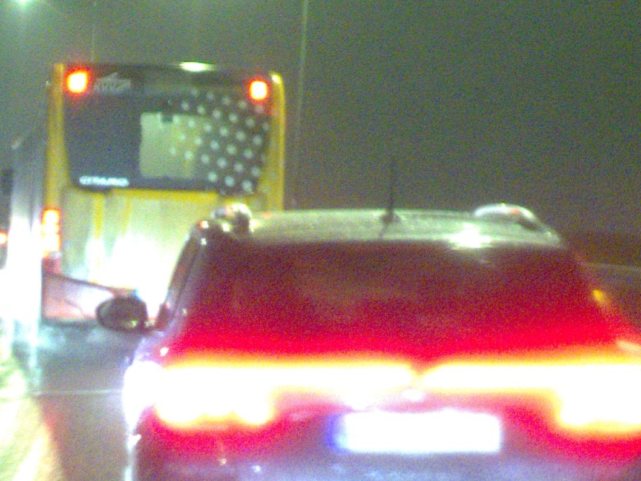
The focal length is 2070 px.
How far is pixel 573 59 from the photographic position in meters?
5.90

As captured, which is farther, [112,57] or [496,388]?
[112,57]

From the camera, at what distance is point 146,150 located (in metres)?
21.0

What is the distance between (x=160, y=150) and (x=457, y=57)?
15.3 meters

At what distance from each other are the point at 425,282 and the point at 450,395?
1.11 ft

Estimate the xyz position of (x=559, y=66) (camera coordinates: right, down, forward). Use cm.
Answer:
(67, -49, 586)

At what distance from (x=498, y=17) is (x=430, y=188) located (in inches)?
20.3

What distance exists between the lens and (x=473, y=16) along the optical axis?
584 cm

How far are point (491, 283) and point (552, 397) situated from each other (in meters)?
0.37

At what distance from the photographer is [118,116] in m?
21.0

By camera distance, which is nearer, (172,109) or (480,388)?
(480,388)

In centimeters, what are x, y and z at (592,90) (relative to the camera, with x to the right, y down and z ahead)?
(76, -41, 579)

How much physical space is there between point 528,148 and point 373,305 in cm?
63

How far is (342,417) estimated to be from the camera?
577 centimetres

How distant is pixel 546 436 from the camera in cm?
583

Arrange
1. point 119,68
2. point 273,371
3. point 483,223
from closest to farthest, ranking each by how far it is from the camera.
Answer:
point 273,371
point 483,223
point 119,68

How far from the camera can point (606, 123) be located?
5920 mm

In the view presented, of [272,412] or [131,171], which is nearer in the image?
[272,412]

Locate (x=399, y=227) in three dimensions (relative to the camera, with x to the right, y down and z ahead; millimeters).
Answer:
(222, -36, 5861)

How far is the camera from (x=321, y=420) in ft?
18.9

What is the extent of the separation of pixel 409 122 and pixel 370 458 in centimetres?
94

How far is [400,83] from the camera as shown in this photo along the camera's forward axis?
5.85 meters

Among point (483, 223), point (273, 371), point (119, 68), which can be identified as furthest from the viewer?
point (119, 68)
